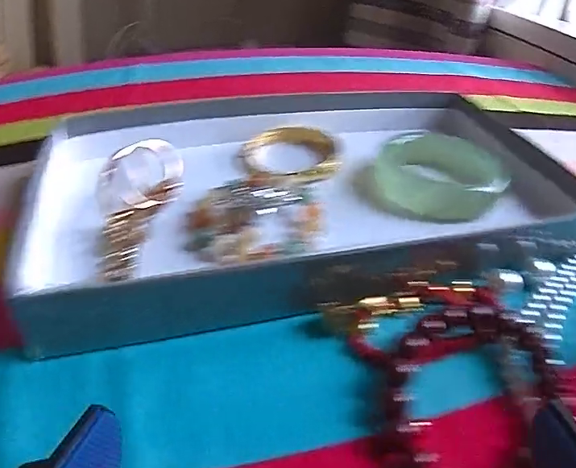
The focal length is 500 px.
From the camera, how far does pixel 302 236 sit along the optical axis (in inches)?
9.23

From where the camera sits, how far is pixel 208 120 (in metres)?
0.32

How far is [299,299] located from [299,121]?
0.582 feet

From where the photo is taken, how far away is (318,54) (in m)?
0.55

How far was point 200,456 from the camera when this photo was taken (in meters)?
0.14

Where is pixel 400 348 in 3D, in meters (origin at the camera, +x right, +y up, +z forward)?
(0.042, -0.043, 0.180)

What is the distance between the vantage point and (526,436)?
151mm

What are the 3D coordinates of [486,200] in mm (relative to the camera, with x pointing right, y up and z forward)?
(107, 19, 254)

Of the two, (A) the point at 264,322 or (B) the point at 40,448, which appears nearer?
(B) the point at 40,448

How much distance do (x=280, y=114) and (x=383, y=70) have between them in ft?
0.78

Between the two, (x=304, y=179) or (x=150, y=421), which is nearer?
(x=150, y=421)

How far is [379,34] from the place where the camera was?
0.94 m

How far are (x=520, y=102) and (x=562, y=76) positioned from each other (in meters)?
0.23

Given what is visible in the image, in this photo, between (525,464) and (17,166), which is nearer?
(525,464)

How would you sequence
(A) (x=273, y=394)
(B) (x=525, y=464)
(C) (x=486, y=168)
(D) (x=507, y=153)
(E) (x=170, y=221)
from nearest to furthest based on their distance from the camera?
(B) (x=525, y=464) → (A) (x=273, y=394) → (E) (x=170, y=221) → (C) (x=486, y=168) → (D) (x=507, y=153)

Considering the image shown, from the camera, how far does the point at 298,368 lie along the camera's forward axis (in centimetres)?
17.7

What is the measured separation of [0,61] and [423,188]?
1092 millimetres

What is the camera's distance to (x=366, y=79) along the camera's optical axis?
48.7 centimetres

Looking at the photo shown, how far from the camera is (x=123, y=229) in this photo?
0.23m

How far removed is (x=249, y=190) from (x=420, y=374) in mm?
133

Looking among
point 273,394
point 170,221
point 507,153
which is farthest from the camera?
point 507,153

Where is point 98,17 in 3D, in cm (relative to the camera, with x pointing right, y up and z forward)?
(-45.7, 52.0, 104.9)

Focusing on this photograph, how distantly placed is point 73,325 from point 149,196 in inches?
3.90
